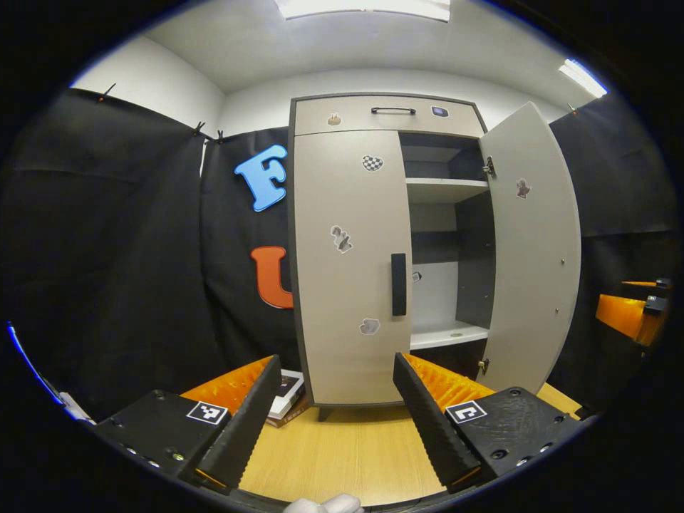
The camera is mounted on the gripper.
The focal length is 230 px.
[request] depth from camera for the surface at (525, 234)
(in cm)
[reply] 34.8 cm
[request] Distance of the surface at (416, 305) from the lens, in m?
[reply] 0.762 m
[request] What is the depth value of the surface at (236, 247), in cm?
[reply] 88.8 cm
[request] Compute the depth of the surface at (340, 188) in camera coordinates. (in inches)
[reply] 17.9 in
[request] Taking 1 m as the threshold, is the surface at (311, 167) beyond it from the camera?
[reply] No
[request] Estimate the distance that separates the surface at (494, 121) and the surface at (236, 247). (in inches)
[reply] 65.1 in
